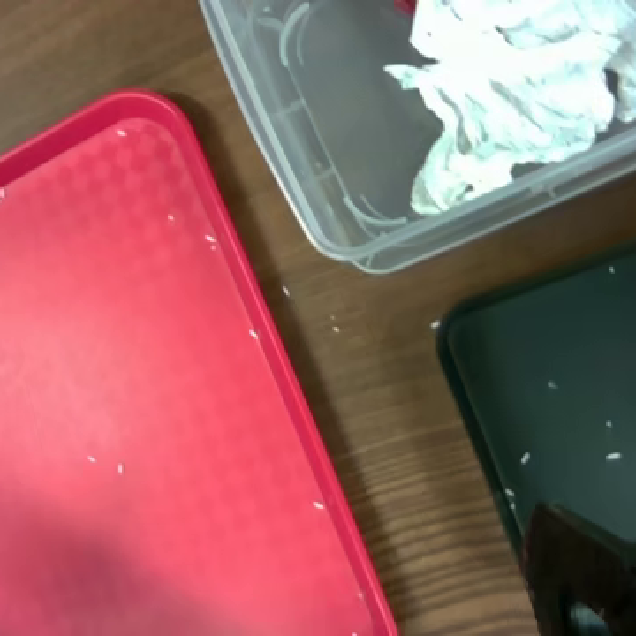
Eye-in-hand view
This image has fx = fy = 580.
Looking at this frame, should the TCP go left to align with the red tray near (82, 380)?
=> Yes.
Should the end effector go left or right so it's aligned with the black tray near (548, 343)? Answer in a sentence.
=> The lateral correction needed for the black tray near (548, 343) is to the right.
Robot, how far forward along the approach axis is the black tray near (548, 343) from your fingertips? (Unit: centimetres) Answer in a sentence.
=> Only counting the approach direction, the black tray near (548, 343) is forward of the fingertip plane by 21 cm.
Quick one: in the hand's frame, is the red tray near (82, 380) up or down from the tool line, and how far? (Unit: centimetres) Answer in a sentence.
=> The up/down offset of the red tray near (82, 380) from the tool axis, in the gripper frame, is 13 cm down.
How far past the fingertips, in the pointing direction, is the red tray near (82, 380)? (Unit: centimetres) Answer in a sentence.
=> The gripper's remaining advance to be level with the red tray near (82, 380) is 26 cm.
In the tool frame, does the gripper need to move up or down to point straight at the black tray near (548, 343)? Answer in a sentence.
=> To aim directly at the black tray near (548, 343), the end effector must shift, in its own frame, down.
